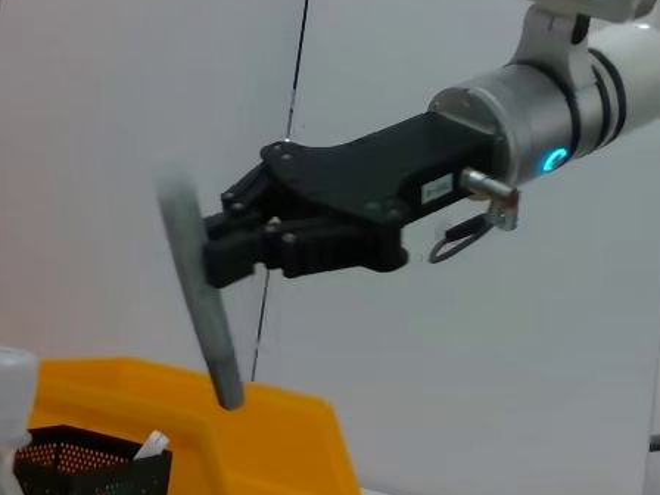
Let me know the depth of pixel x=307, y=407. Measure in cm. around 59.2 cm
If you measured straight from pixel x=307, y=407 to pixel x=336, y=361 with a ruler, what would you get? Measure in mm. around 340 mm
